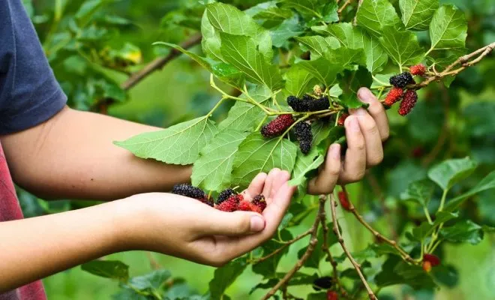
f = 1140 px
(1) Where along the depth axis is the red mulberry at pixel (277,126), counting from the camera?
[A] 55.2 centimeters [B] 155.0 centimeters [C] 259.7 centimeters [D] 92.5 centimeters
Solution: D
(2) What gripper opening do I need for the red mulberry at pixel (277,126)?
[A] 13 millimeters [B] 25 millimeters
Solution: A
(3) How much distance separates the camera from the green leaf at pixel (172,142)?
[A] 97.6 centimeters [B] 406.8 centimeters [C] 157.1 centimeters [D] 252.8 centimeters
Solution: A
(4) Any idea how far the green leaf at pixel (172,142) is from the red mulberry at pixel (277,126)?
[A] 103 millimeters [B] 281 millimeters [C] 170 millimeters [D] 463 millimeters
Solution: A
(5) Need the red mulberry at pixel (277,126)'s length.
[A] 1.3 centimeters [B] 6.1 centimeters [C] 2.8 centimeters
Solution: C
